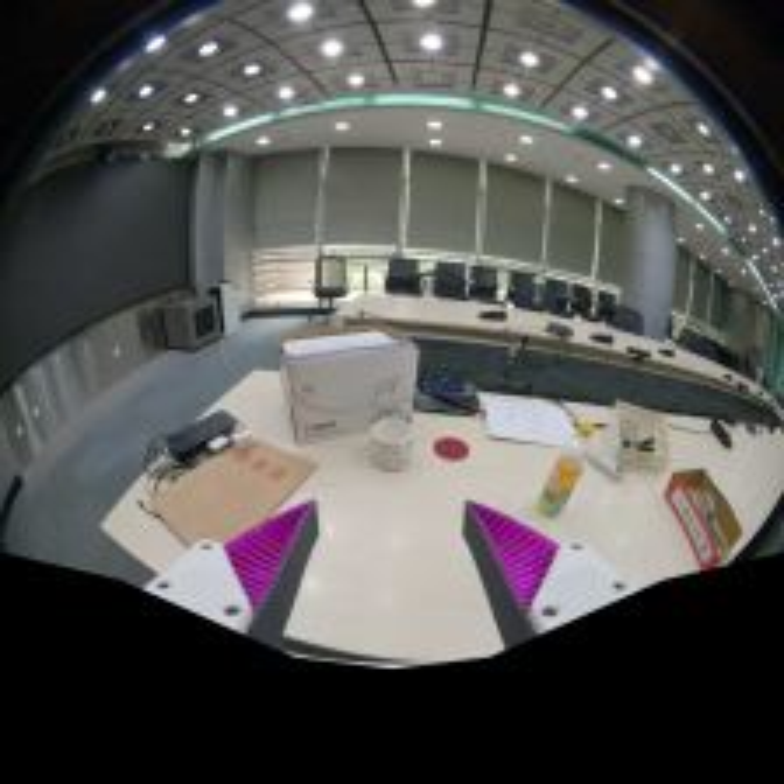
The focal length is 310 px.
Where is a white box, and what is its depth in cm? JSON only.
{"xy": [348, 379], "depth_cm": 68.8}
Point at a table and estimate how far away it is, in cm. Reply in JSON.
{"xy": [421, 561], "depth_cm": 45.4}
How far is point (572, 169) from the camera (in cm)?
328.1
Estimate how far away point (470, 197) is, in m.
4.525
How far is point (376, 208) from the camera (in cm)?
455.3
